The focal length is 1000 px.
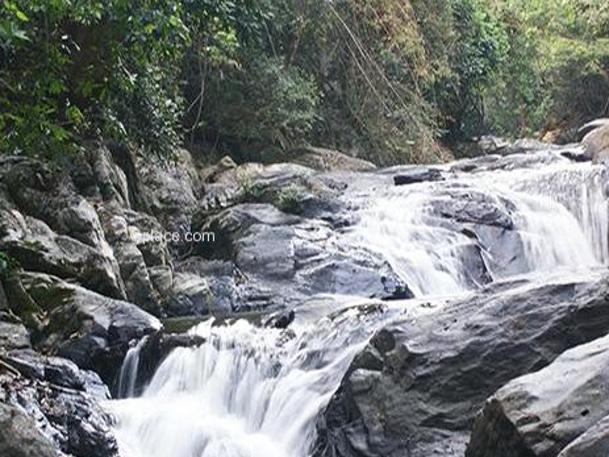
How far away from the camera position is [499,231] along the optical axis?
18.1 meters

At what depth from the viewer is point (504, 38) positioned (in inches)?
1308

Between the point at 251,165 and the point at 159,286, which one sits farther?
the point at 251,165

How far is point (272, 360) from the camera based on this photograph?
12243 millimetres

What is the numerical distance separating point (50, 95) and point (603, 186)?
9.90m

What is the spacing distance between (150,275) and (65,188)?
7.57ft

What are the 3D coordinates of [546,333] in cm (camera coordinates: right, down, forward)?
(248, 108, 1012)

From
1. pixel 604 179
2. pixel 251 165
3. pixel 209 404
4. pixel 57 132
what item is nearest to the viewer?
pixel 57 132

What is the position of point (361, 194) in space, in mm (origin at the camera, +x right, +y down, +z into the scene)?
(1181, -710, 20806)

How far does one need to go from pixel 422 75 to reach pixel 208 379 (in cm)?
1288

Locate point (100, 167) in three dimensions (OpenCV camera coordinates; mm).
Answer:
(-3525, -1041, 17389)

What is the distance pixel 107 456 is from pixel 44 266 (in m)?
4.73

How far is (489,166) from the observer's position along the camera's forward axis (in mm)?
22558

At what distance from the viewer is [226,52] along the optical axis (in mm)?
22057

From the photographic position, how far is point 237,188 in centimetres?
2129

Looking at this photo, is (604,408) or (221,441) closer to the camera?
(604,408)

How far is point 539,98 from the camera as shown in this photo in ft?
119

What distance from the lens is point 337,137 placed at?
89.8 ft

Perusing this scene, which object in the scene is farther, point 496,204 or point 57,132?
point 496,204

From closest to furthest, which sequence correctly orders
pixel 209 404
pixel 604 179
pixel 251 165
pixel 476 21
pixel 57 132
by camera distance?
pixel 57 132 → pixel 209 404 → pixel 604 179 → pixel 251 165 → pixel 476 21

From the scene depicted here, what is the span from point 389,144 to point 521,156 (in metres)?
4.02

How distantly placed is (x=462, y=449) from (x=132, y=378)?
4.67m

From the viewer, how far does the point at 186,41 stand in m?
14.9
